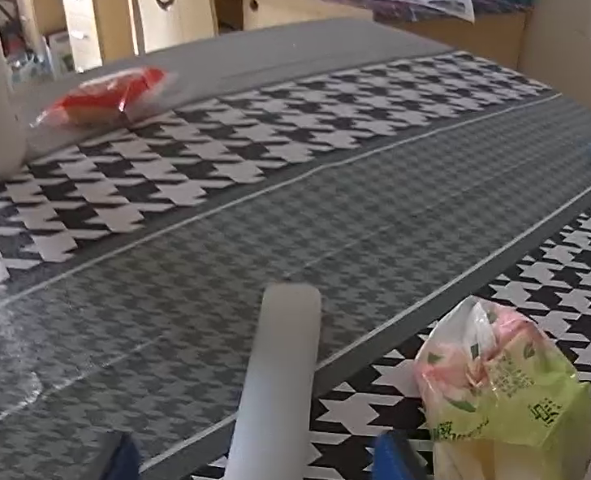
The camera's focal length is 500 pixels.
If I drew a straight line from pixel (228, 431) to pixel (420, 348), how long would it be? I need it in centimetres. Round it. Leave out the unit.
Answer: 8
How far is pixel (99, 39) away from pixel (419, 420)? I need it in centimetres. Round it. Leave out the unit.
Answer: 178
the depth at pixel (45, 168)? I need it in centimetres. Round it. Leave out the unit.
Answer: 28
